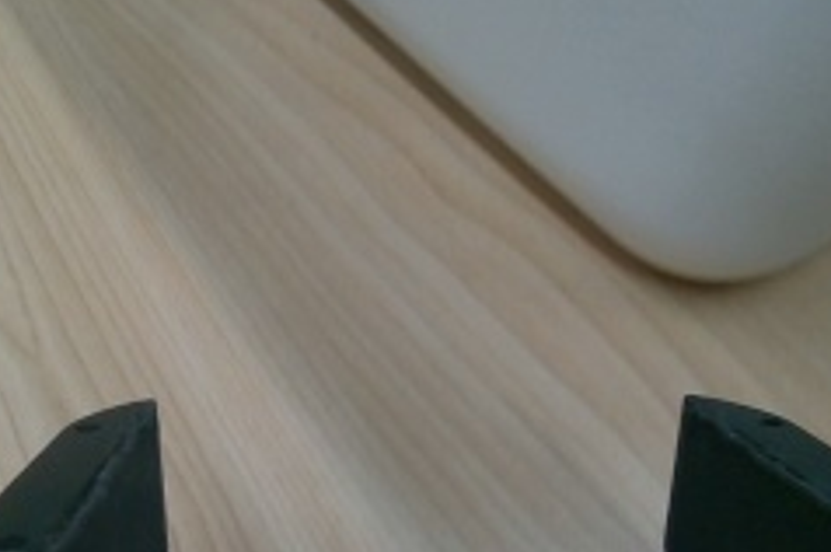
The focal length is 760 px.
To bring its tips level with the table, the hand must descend 44 millimetres.
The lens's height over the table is 143 millimetres.
